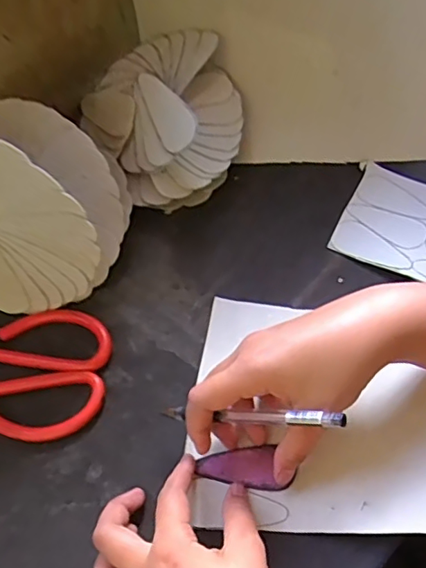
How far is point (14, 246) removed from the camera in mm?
409

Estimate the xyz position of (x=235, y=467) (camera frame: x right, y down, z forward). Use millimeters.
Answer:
(15, 125, 347)

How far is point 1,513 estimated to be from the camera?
0.36 meters

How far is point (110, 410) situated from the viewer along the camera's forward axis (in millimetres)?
393

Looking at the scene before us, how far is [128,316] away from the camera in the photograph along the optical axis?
43.6cm

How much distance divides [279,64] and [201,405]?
32.4cm

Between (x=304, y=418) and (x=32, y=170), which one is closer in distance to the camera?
(x=304, y=418)

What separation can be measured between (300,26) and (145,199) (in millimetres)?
186

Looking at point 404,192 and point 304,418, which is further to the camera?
point 404,192

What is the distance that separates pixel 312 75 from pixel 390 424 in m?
0.31

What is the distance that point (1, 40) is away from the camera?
1.631 feet

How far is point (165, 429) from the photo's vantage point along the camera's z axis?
1.235ft

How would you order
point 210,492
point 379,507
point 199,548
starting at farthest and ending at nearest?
point 210,492
point 379,507
point 199,548

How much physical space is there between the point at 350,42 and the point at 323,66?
0.03m

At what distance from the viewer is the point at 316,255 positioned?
0.44 meters

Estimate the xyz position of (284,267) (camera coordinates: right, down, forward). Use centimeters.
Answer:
(5.9, -1.0, 43.6)

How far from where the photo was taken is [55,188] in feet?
1.23

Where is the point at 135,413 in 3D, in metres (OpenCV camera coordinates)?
(-0.053, 0.095, 0.387)

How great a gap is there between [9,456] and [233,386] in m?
0.18

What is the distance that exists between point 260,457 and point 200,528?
0.194 ft

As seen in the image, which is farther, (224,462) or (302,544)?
(224,462)

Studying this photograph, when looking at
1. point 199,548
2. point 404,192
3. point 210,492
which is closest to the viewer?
point 199,548

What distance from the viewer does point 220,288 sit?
432 mm
